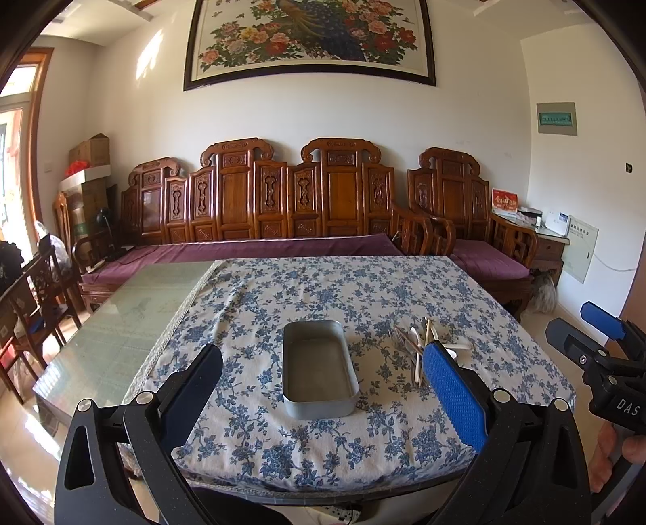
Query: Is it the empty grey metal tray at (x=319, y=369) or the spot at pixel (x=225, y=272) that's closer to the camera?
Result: the empty grey metal tray at (x=319, y=369)
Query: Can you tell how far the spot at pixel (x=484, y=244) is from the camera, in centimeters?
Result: approx. 146.9 cm
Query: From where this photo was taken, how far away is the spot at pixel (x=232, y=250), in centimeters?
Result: approx. 139.6 cm
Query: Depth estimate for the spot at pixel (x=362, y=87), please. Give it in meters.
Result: approx. 1.317 m
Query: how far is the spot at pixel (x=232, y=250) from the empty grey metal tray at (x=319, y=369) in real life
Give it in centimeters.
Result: approx. 111.7 cm
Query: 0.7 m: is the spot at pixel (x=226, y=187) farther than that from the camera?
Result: yes
